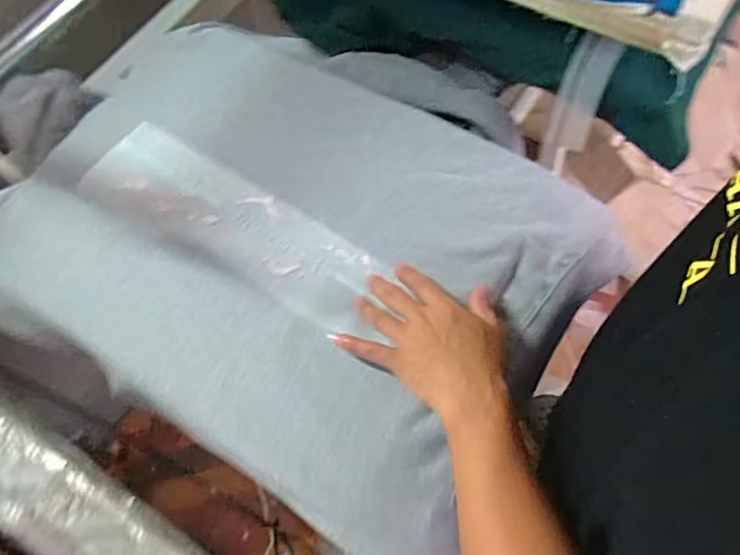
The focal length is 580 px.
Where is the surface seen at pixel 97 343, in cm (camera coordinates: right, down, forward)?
(-26.4, 6.5, 59.1)

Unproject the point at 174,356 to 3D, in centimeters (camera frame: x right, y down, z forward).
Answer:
(-18.5, 7.6, 57.1)

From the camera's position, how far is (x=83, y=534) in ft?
2.10

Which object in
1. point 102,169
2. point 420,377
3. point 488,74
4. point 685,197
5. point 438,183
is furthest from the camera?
point 685,197

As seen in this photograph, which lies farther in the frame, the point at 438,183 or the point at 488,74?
the point at 488,74

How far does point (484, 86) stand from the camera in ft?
2.52

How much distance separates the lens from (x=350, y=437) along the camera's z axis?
51.2cm

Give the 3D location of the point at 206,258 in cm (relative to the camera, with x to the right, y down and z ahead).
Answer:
(-16.9, -1.9, 62.3)

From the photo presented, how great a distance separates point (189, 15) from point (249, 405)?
740 millimetres

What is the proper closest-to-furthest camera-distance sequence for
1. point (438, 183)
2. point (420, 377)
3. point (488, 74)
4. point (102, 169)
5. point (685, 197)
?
point (420, 377) < point (438, 183) < point (102, 169) < point (488, 74) < point (685, 197)

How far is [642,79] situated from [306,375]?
509 millimetres

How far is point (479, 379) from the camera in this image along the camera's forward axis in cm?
45.2

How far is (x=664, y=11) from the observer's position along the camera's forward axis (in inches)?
20.81

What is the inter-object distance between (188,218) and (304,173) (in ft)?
0.44

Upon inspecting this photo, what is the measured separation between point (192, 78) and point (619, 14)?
494 millimetres

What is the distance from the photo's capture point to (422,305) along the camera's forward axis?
0.51 m

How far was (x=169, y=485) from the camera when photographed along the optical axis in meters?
1.36

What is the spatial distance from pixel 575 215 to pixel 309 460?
0.35 meters

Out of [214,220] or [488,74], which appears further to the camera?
[488,74]

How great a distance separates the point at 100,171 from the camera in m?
0.69

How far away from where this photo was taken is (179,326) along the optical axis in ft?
1.93

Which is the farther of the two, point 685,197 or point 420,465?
point 685,197

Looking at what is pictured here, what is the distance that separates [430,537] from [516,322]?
210 mm
